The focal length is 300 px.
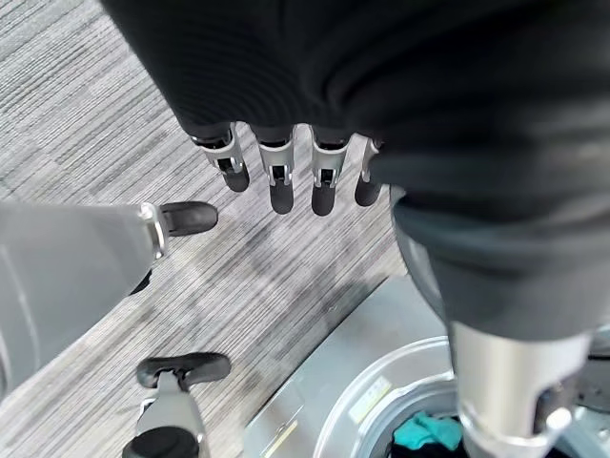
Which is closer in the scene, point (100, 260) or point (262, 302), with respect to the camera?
point (100, 260)

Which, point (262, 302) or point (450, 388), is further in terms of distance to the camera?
point (262, 302)

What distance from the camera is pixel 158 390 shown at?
1.618 ft

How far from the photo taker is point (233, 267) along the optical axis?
2.057 feet

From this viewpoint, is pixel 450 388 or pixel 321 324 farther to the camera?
pixel 321 324

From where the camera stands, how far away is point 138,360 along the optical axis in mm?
603

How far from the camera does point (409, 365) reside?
0.492 meters

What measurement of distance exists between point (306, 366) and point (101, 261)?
1.665ft

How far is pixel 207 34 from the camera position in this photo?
0.060 meters

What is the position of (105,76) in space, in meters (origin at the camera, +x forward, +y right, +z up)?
(0.549, -0.380, 0.311)

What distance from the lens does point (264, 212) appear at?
0.625m

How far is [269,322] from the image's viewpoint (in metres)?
0.671

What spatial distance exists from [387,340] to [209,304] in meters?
0.366

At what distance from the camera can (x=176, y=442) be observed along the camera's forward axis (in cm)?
36.7

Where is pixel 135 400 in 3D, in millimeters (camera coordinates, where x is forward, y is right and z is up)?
(615, -362, -318)

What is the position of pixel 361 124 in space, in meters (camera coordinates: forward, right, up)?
(0.072, 0.012, 0.029)

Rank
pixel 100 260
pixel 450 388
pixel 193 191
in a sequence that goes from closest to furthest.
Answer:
1. pixel 100 260
2. pixel 450 388
3. pixel 193 191

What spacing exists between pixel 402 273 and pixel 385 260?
0.182ft

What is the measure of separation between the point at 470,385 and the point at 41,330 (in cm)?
22.3

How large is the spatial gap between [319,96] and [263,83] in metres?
0.014

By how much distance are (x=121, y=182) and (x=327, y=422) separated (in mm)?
581

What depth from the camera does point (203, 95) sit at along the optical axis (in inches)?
3.15

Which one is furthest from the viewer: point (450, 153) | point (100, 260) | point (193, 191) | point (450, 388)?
point (193, 191)
